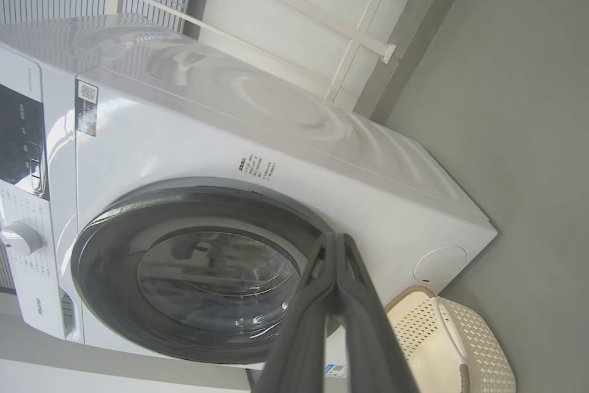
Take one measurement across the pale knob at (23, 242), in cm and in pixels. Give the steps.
Physical size ≈ 5.5 cm
Edges: (12, 223), (30, 254)
Apparent size = √((30 - 12)² + (254 - 223)²) = 36 px
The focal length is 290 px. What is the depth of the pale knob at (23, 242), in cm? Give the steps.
Distance = focal length · physical size / apparent size = 290 · 5.5 / 36 = 44.3 cm
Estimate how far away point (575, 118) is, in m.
0.486
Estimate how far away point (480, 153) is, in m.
0.670
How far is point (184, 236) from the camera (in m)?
0.464
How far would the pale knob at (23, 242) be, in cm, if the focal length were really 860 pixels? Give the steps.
Distance = focal length · physical size / apparent size = 860 · 5.5 / 36 = 131.4 cm
